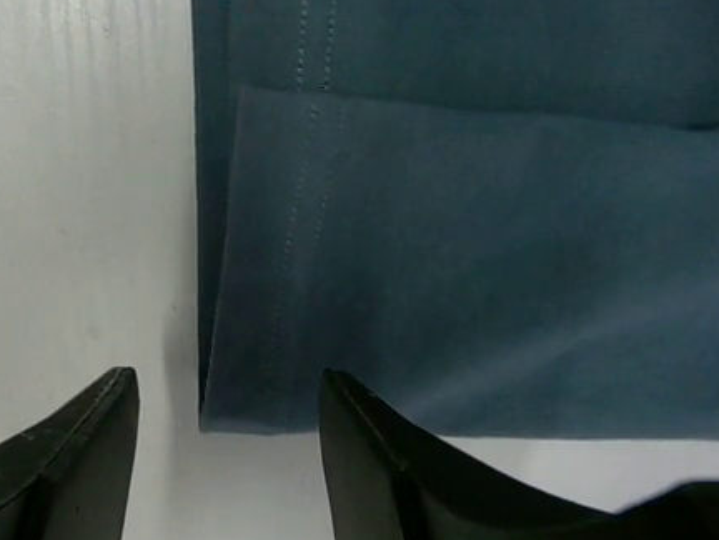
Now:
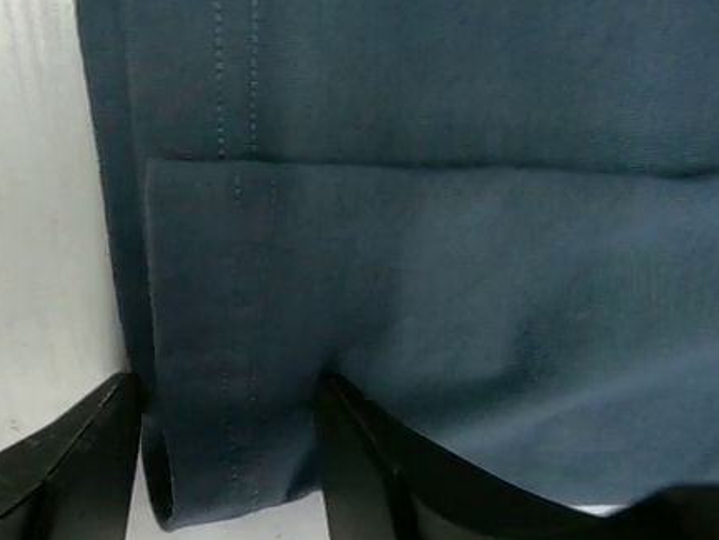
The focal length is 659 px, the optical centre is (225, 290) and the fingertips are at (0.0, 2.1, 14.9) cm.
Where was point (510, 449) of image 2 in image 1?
[538, 378]
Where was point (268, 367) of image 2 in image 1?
[318, 286]
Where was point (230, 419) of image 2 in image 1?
[271, 345]
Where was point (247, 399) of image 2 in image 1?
[296, 315]
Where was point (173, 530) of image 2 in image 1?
[209, 432]
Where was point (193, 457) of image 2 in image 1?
[233, 368]
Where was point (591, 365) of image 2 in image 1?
[612, 300]
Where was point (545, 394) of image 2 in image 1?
[570, 326]
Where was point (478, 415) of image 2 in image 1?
[510, 345]
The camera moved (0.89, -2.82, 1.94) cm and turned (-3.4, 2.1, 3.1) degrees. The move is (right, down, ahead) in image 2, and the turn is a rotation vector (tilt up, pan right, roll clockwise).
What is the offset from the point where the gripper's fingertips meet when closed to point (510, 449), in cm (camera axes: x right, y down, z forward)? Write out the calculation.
In image 1: (538, 378)
Lens distortion: small
With the camera's turn undone = (538, 378) rotated by (3.4, -2.1, -3.1) degrees = (510, 321)
Shift in y = 321 - 449 = -128 px
Pixels from centre = 321 - 290 = 31 px
Depth = (focal length · move down - pixels from centre · move ahead) / shift = (659 · (-2.82) - 31 · 1.94) / (-128) = (-1858.38 - 60.14) / (-128) = -1918.52 / (-128) = 15.0 cm
Right of the camera = (x - centre x) · depth / focal length = (510 - 225) · 15.0 / 659 = 6.5 cm
Down from the camera = (y - centre y) · depth / focal length = (449 - 290) · 15.0 / 659 = 3.6 cm
From the fingertips = (right, down, depth) - fingertips = (6.5, 3.6, 15.0) - (0.0, 2.1, 14.9) = (6.5, 1.5, 0.1) cm
Between the fingers? no
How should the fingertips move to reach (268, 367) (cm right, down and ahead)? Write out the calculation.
In image 1: (318, 286)
Lens distortion: small
With the camera's turn undone = (318, 286) rotated by (3.4, -2.1, -3.1) degrees = (292, 243)
Shift in y = 243 - 367 = -124 px
Pixels from centre = 243 - 290 = -47 px
Depth = (focal length · move down - pixels from centre · move ahead) / shift = (659 · (-2.82) - (-47) · 1.94) / (-124) = (-1858.38 - (-91.18)) / (-124) = -1767.2 / (-124) = 14.3 cm
Right of the camera = (x - centre x) · depth / focal length = (268 - 225) · 14.3 / 659 = 0.9 cm
Down from the camera = (y - centre y) · depth / focal length = (367 - 290) · 14.3 / 659 = 1.7 cm
From the fingertips = (right, down, depth) - fingertips = (0.9, 1.7, 14.3) - (0.0, 2.1, 14.9) = (0.9, -0.4, -0.6) cm
Between the fingers? yes
